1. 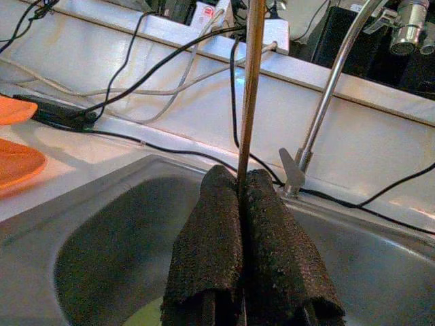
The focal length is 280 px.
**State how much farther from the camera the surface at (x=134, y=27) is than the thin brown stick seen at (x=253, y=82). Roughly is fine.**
~42 cm.

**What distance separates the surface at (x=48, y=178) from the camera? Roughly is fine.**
~28 cm.

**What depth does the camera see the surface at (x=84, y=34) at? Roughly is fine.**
~51 cm.

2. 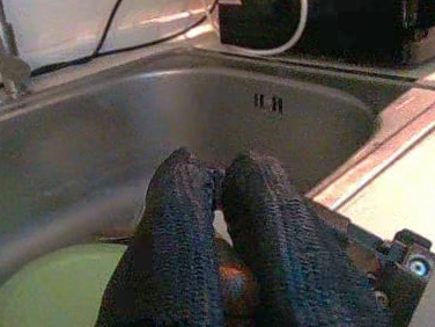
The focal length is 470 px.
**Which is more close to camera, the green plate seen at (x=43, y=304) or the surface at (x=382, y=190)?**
The surface at (x=382, y=190).

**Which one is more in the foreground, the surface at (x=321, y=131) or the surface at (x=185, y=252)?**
The surface at (x=185, y=252).

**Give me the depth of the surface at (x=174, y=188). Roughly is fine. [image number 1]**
~42 cm.

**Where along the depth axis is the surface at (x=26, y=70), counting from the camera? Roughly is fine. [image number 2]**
~52 cm.

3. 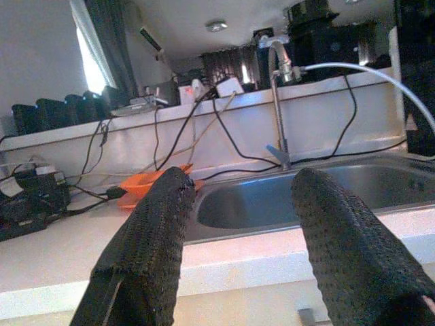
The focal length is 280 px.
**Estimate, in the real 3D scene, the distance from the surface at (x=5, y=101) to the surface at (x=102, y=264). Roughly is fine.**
~118 cm.

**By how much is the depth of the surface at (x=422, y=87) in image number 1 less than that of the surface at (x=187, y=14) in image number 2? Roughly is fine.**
29 cm.

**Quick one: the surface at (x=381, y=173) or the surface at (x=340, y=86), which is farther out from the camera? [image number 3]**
The surface at (x=340, y=86).

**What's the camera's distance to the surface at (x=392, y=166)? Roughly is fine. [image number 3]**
~64 cm.

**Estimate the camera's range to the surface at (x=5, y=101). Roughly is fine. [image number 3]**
~96 cm.

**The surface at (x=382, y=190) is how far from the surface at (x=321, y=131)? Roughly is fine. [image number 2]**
~23 cm.

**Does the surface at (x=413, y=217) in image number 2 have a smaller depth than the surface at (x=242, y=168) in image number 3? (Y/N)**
Y.

